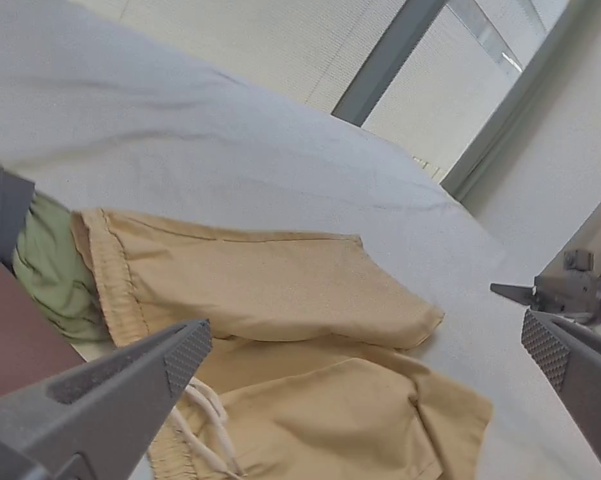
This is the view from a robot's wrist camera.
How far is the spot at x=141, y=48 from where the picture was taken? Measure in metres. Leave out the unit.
0.77

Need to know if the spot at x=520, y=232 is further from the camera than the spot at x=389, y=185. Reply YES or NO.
YES

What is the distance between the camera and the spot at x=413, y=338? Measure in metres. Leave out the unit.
0.45

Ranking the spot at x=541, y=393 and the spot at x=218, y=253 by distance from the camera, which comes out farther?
spot at x=541, y=393

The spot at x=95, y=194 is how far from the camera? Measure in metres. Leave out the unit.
0.38

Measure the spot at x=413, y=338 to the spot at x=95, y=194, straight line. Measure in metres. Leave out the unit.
0.45

